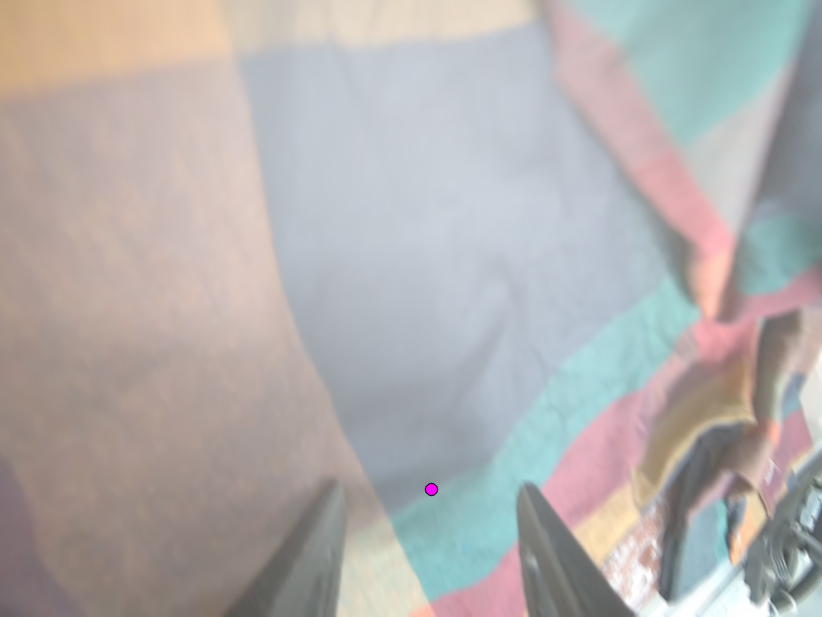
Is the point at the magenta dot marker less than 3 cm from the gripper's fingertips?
Yep.
